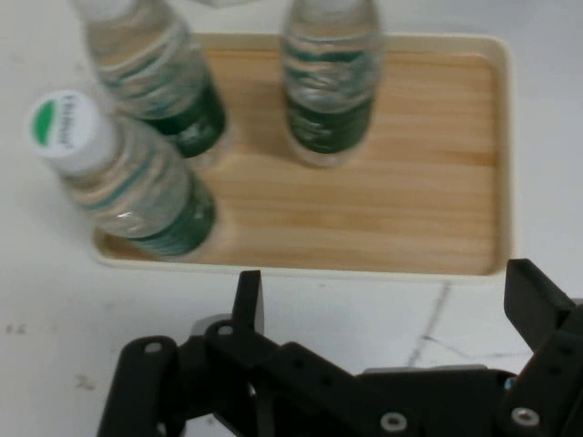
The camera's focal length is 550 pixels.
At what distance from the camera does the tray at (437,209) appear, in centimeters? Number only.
40.7
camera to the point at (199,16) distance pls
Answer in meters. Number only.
0.467
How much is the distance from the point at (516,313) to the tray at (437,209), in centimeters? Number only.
24.0
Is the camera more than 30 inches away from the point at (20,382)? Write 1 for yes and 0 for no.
0
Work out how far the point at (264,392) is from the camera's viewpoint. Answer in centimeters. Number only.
11.5
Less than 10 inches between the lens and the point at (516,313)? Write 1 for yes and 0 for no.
1
